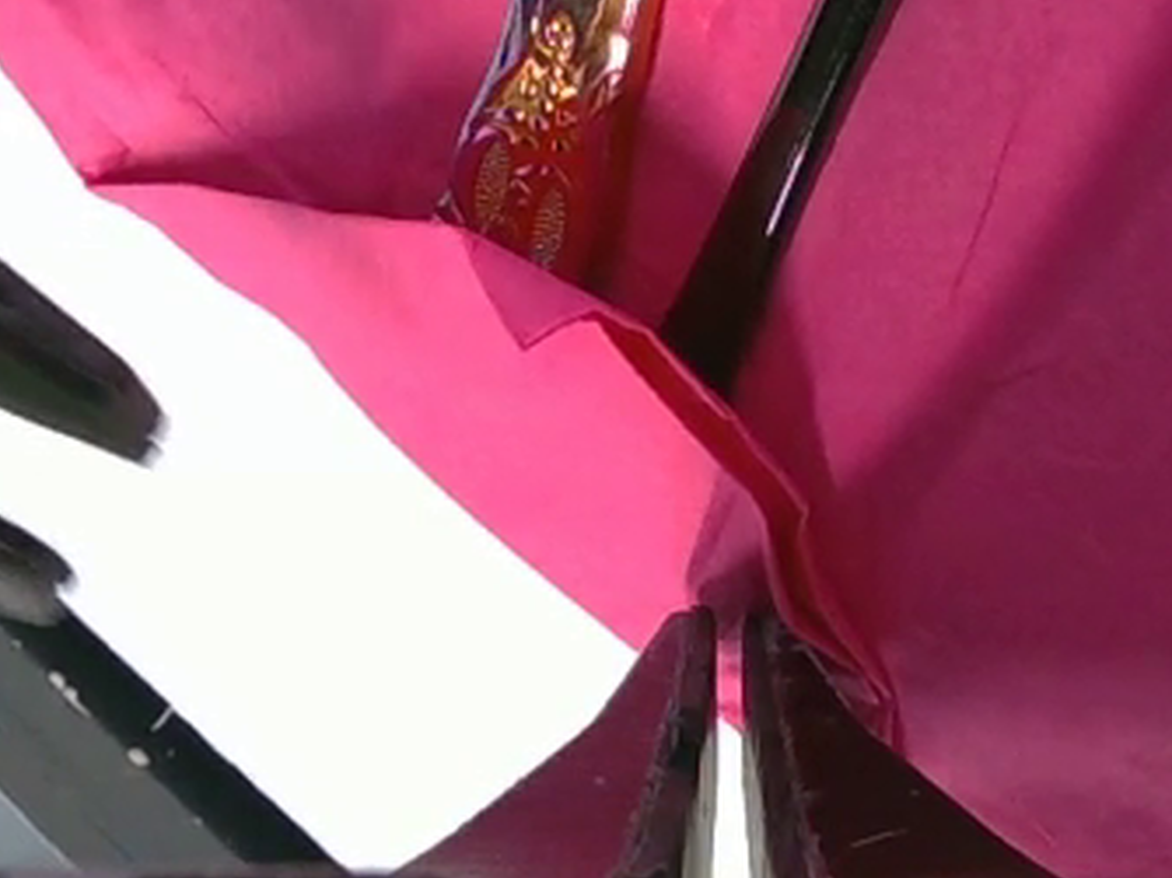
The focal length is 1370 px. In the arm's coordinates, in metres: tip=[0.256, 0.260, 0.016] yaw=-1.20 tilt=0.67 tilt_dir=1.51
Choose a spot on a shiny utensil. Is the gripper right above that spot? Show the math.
Shiny utensil: at (533, 183)
Where the gripper would land: (729, 635)
Offset right in the image ≈ -0.021 m
Offset up in the image ≈ 0.049 m
Image right, in the arm's axes = (cos(yaw), sin(yaw)) = (cos(-1.20), sin(-1.20)) = (0.362, -0.932)
Image up, in the arm's axes = (-sin(yaw), cos(yaw)) = (0.932, 0.362)
Move = offset right * image right + offset up * image up = -0.021 * (0.362, -0.932) + 0.049 * (0.932, 0.362) = (0.038, 0.037) m
New position = tip + move = (0.256, 0.260) + (0.038, 0.037) = (0.294, 0.297) m
Distance to move = sqrt(0.038^2 + 0.037^2) = 0.053 m
Lined up (within 0.02 m)? 0.053 >= 0.02, so no
